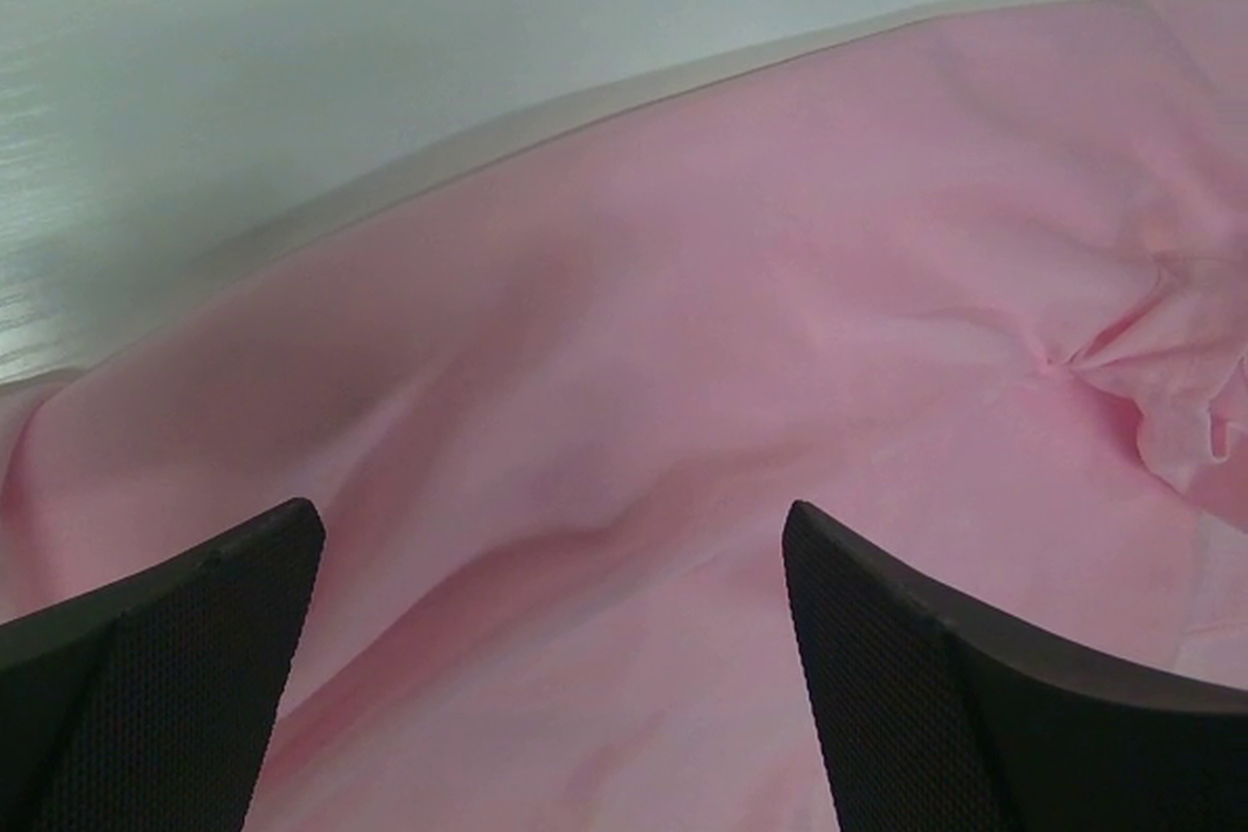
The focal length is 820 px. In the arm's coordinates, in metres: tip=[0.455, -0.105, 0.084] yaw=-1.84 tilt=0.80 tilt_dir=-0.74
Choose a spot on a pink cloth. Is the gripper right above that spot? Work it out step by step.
Pink cloth: pixel (910, 279)
Going straight down, the gripper lands at: (441, 442)
Offset right in the picture: about 0.157 m
Offset up in the picture: about 0.042 m
Picture right, in the arm's axes = (cos(yaw), sin(yaw)) = (cos(-1.84), sin(-1.84)) = (-0.266, -0.964)
Picture up, in the arm's axes = (-sin(yaw), cos(yaw)) = (0.964, -0.266)
Move = offset right * picture right + offset up * picture up = 0.157 * (-0.266, -0.964) + 0.042 * (0.964, -0.266) = (-0.001, -0.163) m
New position = tip + move = (0.455, -0.105) + (-0.001, -0.163) = (0.454, -0.268) m
Distance to move = sqrt((-0.001)^2 + (-0.163)^2) = 0.163 m
Lined up (within 0.02 m)? 0.163 >= 0.02, so no
